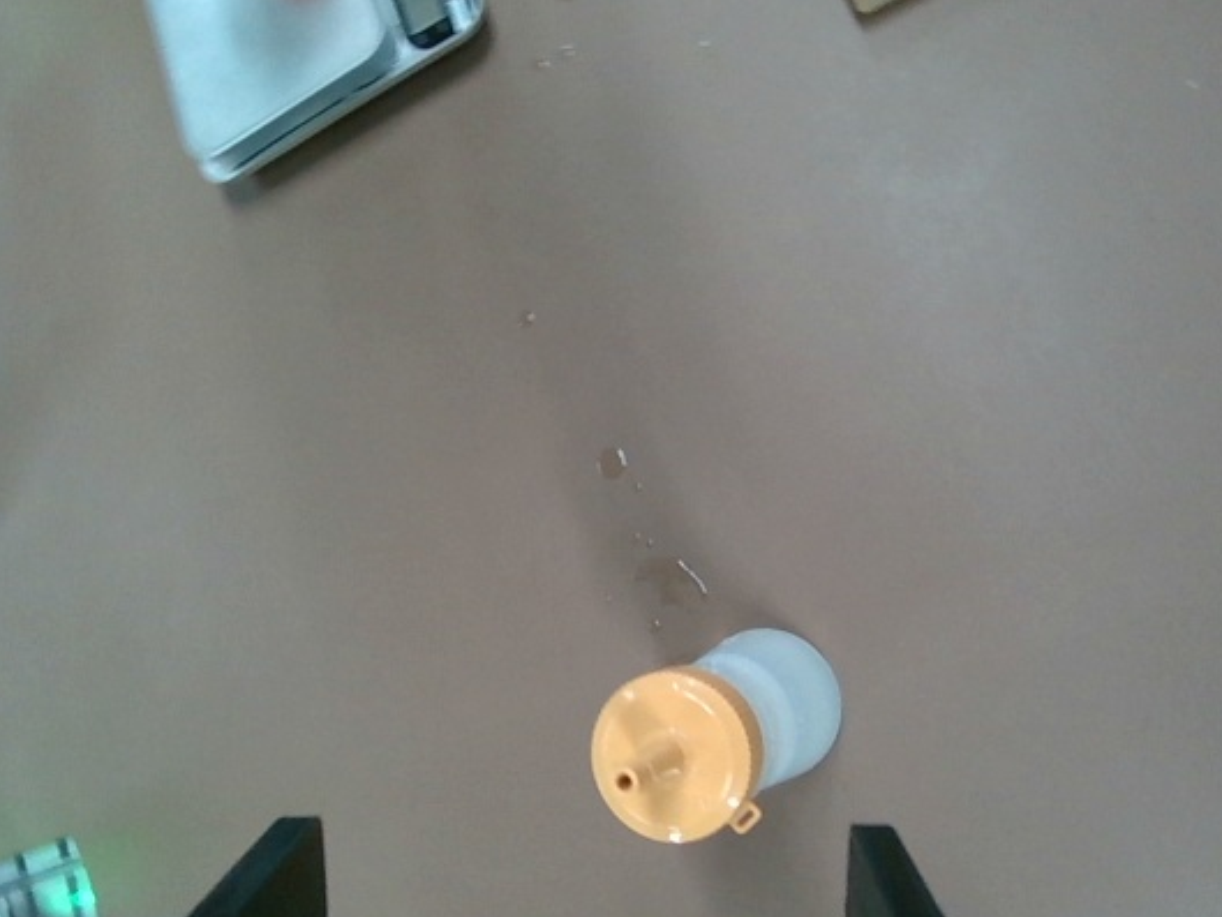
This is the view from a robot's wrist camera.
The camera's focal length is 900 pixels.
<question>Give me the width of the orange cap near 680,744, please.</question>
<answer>5.3 centimeters</answer>
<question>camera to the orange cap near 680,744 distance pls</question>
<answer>27.6 centimeters</answer>
